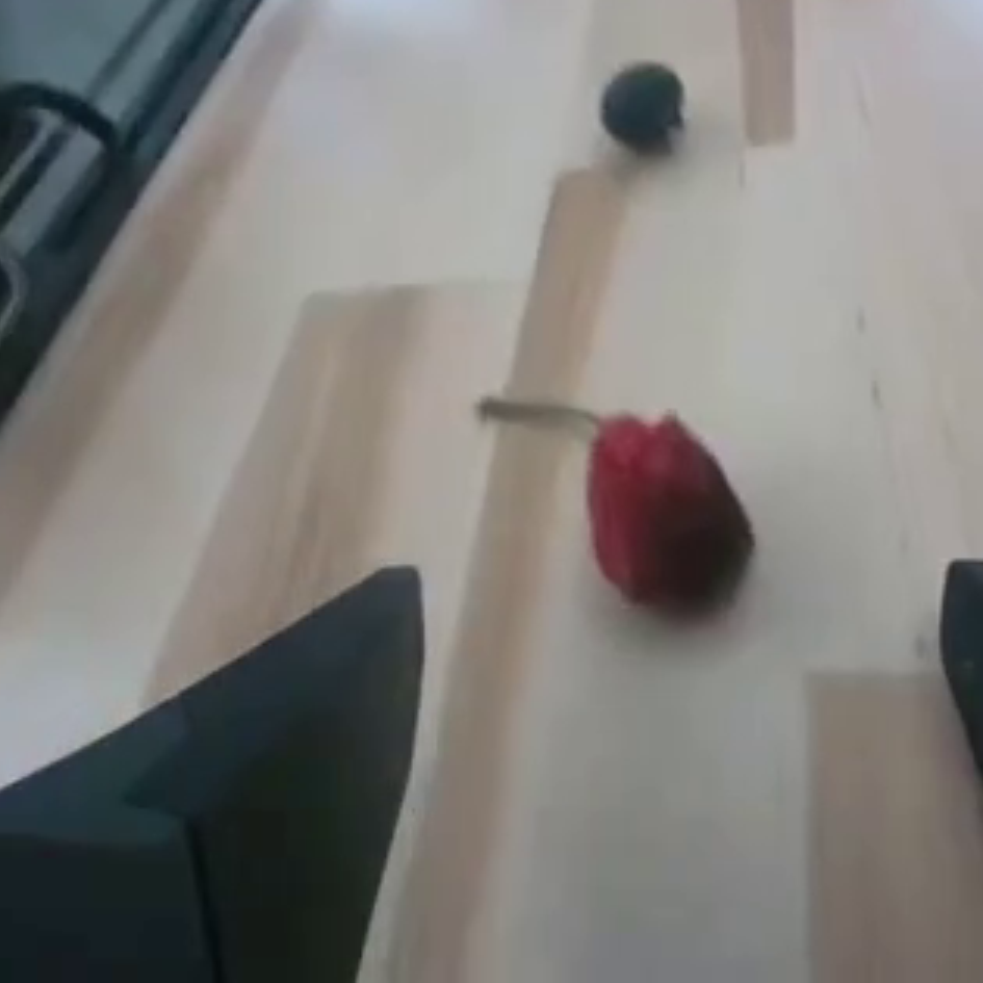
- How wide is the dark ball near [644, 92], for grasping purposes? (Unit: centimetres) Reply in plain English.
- Best guess: 1.4cm.
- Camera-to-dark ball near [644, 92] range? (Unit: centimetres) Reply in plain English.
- The depth is 17.6cm.
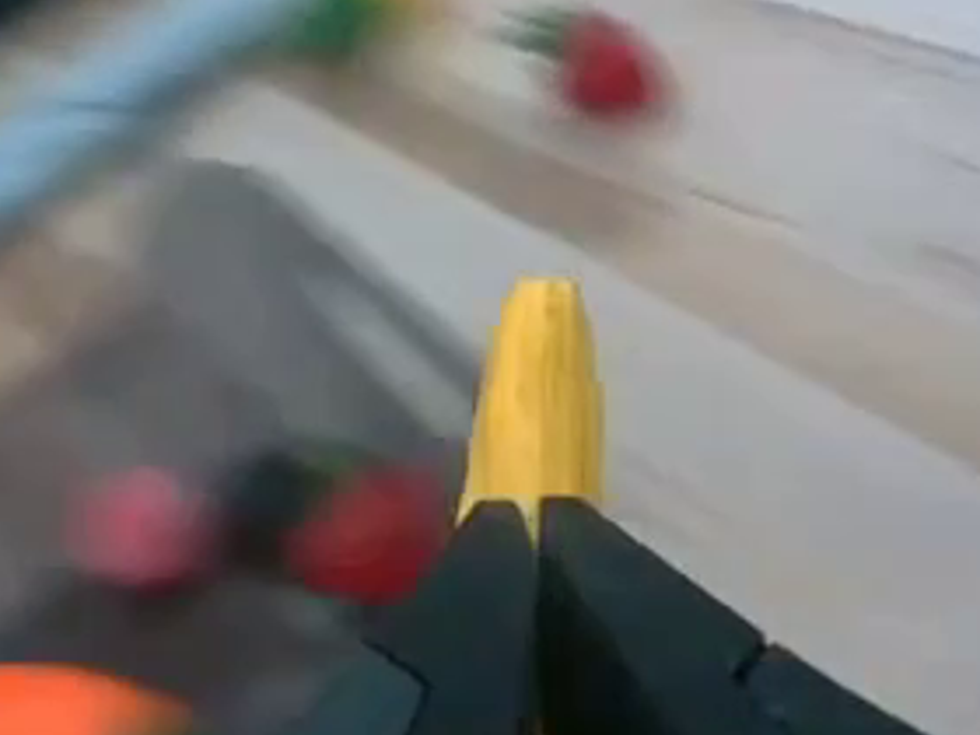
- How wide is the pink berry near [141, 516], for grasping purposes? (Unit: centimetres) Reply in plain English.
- Best guess: 3.2cm.
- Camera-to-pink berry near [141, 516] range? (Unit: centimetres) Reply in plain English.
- The depth is 26.7cm.
